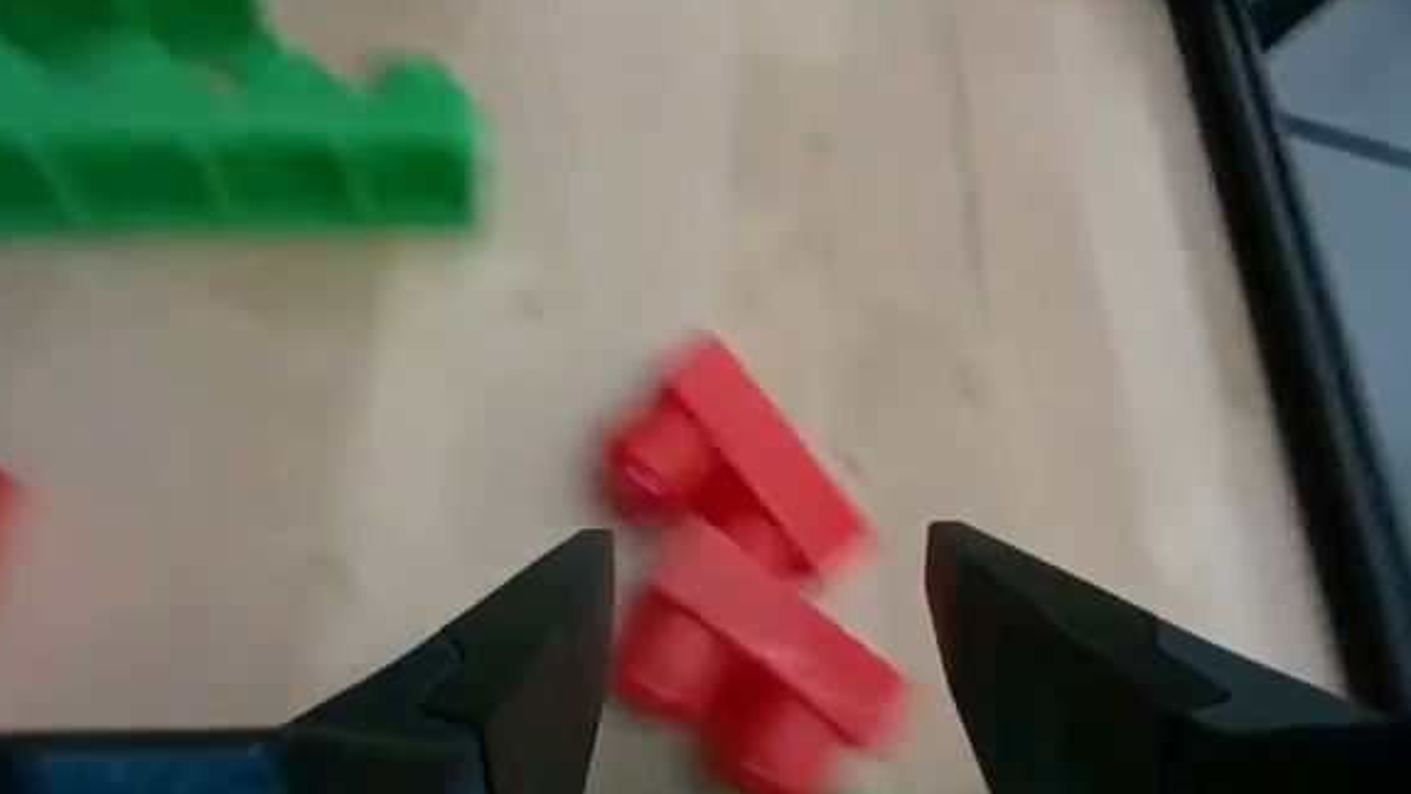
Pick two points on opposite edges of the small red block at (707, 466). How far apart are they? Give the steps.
Physical span ≈ 5.3 cm
Edge pixels: (649, 401), (802, 573)
Apparent span = √((802 − 649)² + (573 − 401)²) = 230 px
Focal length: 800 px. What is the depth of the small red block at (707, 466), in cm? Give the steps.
Distance from the camera = focal length × physical span / apparent span = 800 × 5.3 / 230 = 18.4 cm
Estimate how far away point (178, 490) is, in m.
0.176
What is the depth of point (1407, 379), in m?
1.535
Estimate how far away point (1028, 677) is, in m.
0.074
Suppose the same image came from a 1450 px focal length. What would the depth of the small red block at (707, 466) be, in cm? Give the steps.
Distance from the camera = focal length × physical span / apparent span = 1450 × 5.3 / 230 = 33.4 cm
